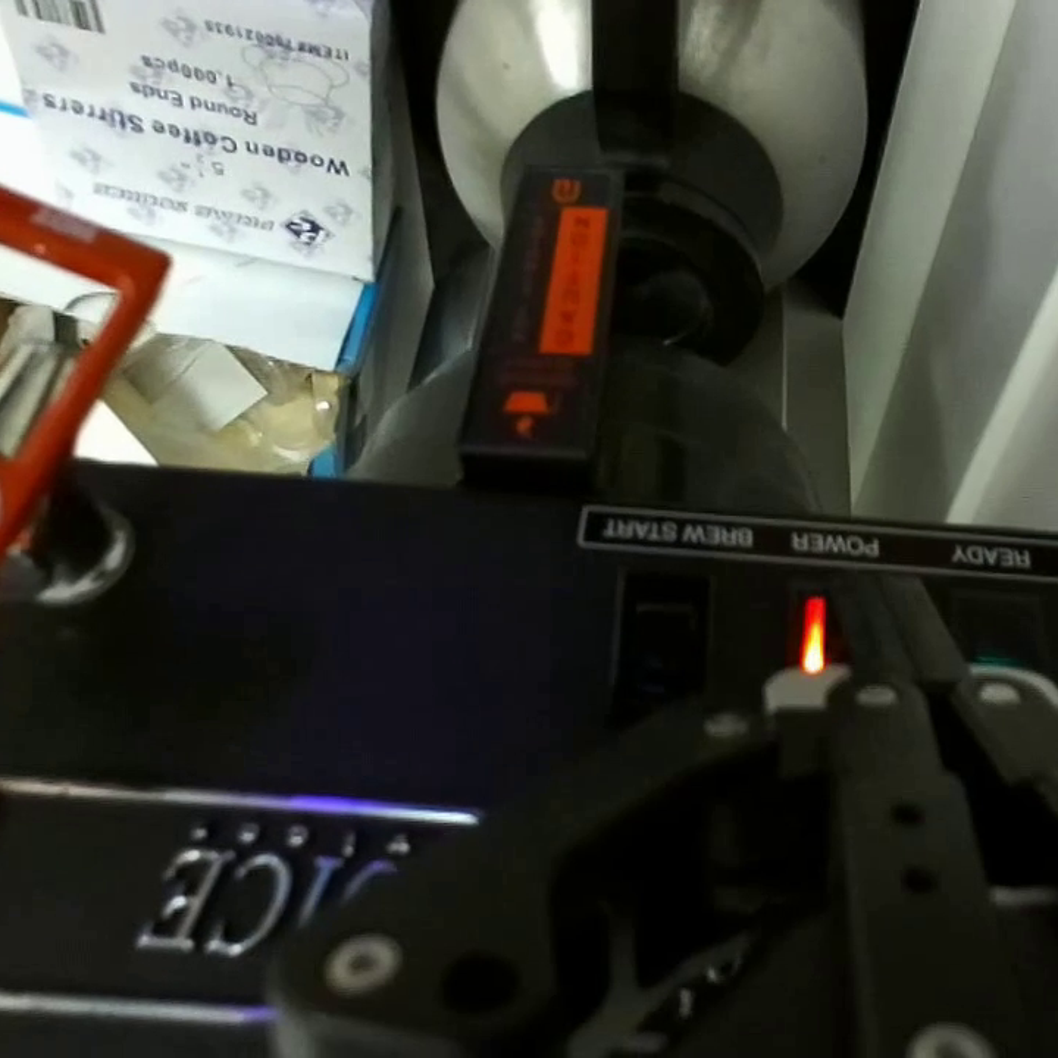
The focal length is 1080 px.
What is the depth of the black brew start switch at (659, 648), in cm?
17.2
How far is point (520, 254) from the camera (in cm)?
21.8
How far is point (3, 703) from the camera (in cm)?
16.5
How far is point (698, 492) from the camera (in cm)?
24.3
